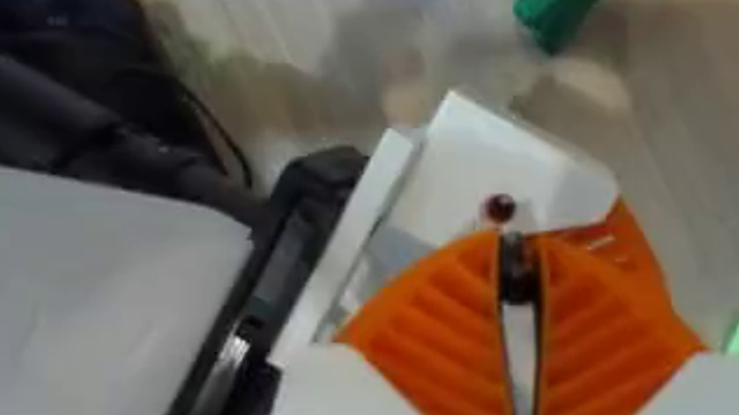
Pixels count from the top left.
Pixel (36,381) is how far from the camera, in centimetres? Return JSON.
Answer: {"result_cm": 20.0}
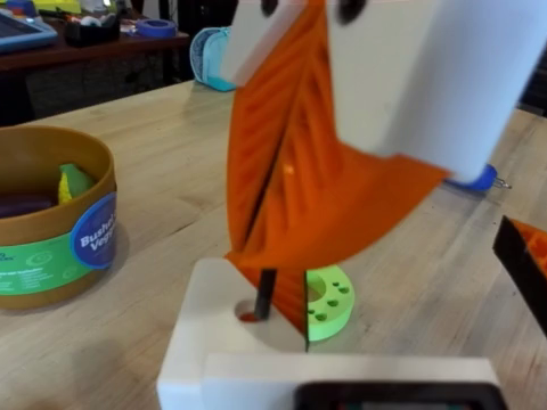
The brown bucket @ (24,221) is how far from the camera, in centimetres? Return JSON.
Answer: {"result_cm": 28.0}
